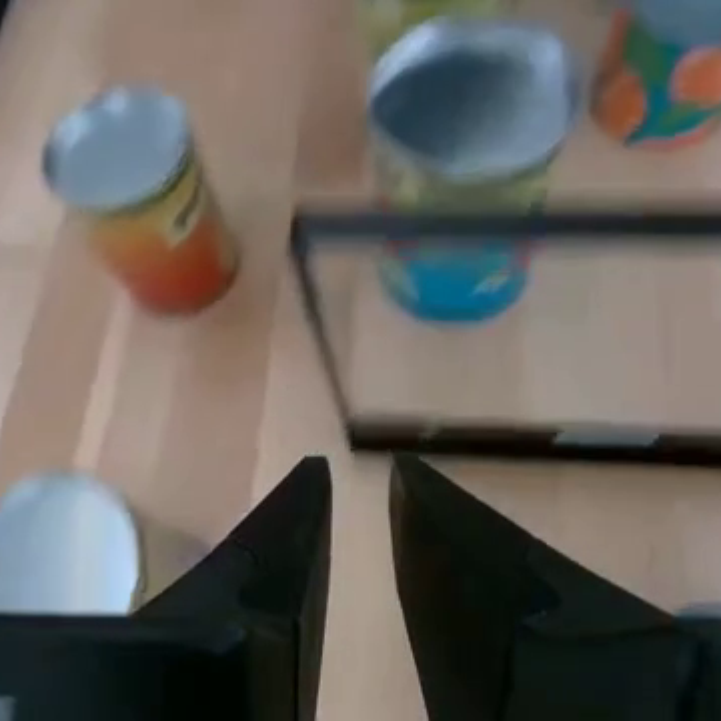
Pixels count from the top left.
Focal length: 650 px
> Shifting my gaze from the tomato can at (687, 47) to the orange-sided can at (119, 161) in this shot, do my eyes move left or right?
left
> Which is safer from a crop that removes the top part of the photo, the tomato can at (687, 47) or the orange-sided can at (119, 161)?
the orange-sided can
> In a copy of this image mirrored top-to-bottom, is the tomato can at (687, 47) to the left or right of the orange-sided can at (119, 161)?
right
